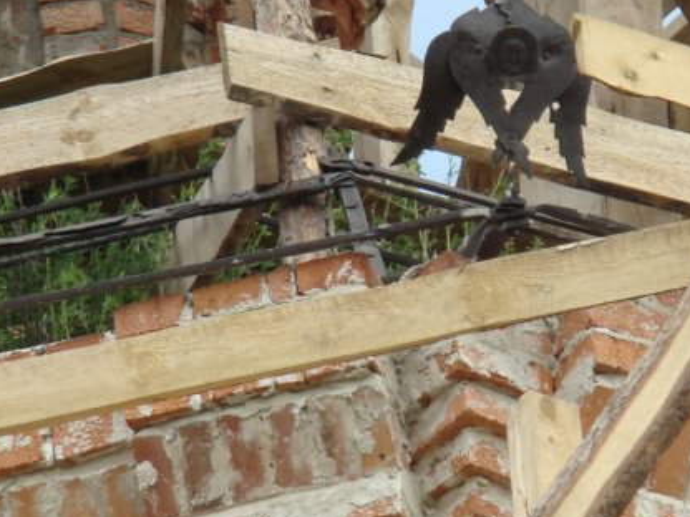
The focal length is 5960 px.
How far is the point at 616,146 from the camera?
40.3 feet

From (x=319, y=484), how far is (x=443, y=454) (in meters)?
0.24

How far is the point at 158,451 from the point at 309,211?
0.91 metres

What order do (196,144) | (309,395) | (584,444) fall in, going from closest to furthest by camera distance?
1. (584,444)
2. (309,395)
3. (196,144)

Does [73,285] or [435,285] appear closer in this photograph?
[435,285]

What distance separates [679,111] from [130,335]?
462 centimetres

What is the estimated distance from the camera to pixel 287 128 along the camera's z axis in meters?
11.7

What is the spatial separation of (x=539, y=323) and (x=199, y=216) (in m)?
0.94

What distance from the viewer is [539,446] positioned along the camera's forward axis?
958 cm

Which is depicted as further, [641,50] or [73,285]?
[73,285]

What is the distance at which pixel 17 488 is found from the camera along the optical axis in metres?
10.9

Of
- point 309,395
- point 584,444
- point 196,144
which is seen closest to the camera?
point 584,444

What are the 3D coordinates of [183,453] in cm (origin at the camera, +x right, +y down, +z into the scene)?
(-29, 35, 1075)

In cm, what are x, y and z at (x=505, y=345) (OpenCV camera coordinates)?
(30, 16, 1104)

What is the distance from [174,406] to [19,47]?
18.8ft

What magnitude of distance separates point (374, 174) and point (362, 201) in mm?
449

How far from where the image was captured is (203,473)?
10.7m

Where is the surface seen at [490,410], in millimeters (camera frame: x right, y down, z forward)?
(262, 274, 10742)

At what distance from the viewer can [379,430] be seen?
1066 centimetres

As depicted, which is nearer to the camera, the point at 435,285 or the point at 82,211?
the point at 435,285

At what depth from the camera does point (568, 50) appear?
10186 mm

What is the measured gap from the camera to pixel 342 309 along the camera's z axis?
9660 mm

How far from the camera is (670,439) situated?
9033mm
